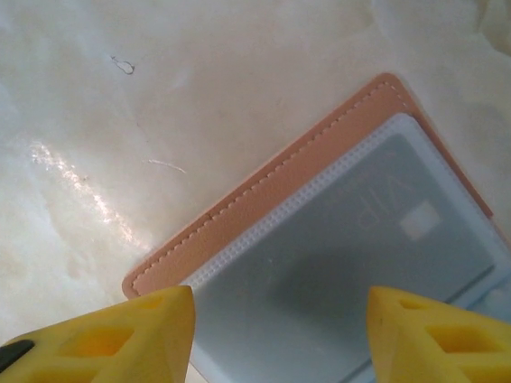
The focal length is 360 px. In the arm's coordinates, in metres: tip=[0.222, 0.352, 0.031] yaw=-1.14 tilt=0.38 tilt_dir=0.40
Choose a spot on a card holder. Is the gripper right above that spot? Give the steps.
Card holder: pixel (351, 238)
Where the gripper would land: (280, 286)
Error right in the picture ≈ 0.022 m
Error up in the picture ≈ 0.014 m
Picture right, in the arm's axes = (cos(yaw), sin(yaw)) = (cos(-1.14), sin(-1.14)) = (0.418, -0.909)
Picture up, in the arm's axes = (-sin(yaw), cos(yaw)) = (0.909, 0.418)
Move = error right × picture right + error up × picture up = 0.022 × (0.418, -0.909) + 0.014 × (0.909, 0.418) = (0.022, -0.014) m
New position = tip + move = (0.222, 0.352) + (0.022, -0.014) = (0.244, 0.338) m
Length of the move = √(0.022² + (-0.014)²) = 0.026 m
Lined up (within 0.02 m)? 0.026 ≥ 0.02, so no
